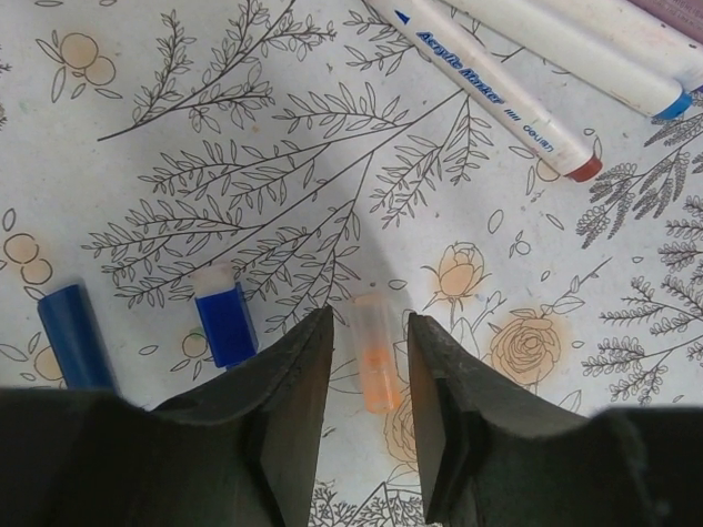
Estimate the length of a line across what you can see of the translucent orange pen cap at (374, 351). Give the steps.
Real size: about 4.3 cm
Edge pixels: (367, 295), (383, 412)
Size in the image = sqrt((383 - 367)^2 + (412 - 295)^2) = 118 px
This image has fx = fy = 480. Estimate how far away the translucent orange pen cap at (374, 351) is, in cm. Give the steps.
Distance = focal length * real size / size in the image = 480 * 4.3 / 118 = 17.5 cm
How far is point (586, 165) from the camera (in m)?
0.153
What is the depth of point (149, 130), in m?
0.143
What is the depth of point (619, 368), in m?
0.180
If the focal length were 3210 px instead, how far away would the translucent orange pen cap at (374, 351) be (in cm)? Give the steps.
Distance = focal length * real size / size in the image = 3210 * 4.3 / 118 = 117.0 cm
